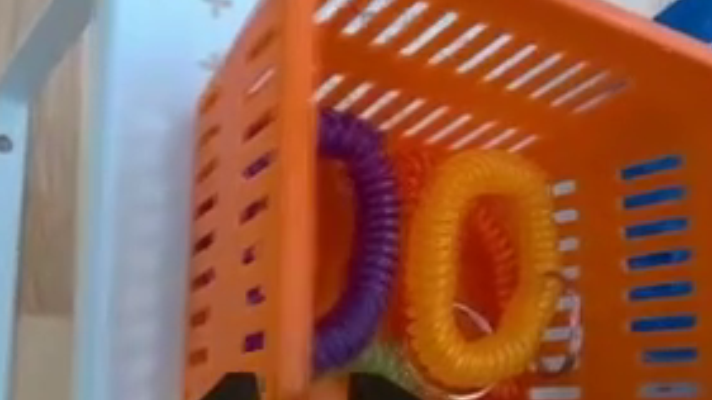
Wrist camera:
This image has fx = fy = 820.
What is the distance between the camera and the slotted orange plastic tray at pixel <480, 312>?
Options: 18.6 centimeters | 30.0 centimeters | 11.6 centimeters
Answer:
18.6 centimeters
What is the distance between the camera and pixel <442, 193>?
Options: 25.4 centimeters | 35.9 centimeters | 18.0 centimeters | 50.7 centimeters
Answer:
18.0 centimeters
What is the distance between the camera and pixel <563, 39>?
Options: 78.8 centimeters | 17.0 centimeters | 7.9 centimeters | 36.6 centimeters
Answer:
17.0 centimeters
